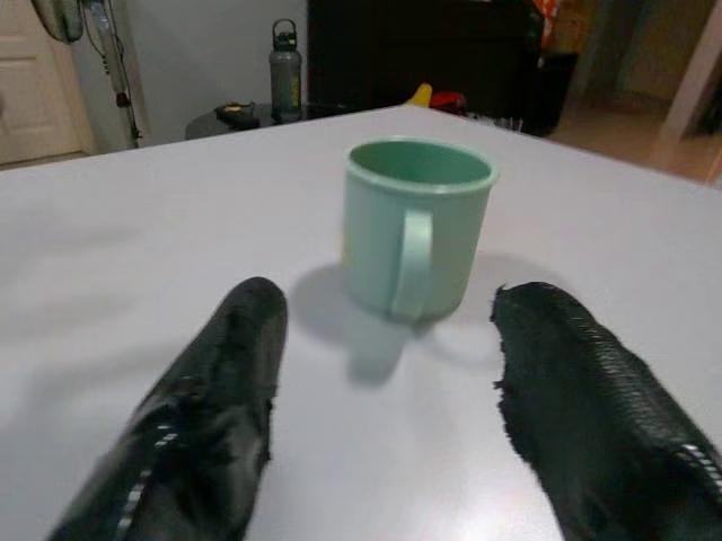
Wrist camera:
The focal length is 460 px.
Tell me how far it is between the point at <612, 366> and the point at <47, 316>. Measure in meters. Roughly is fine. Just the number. 0.26
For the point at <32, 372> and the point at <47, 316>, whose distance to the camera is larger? point at <47, 316>
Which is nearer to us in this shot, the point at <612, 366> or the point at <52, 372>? point at <612, 366>
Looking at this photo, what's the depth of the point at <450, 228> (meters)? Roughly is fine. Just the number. 0.22
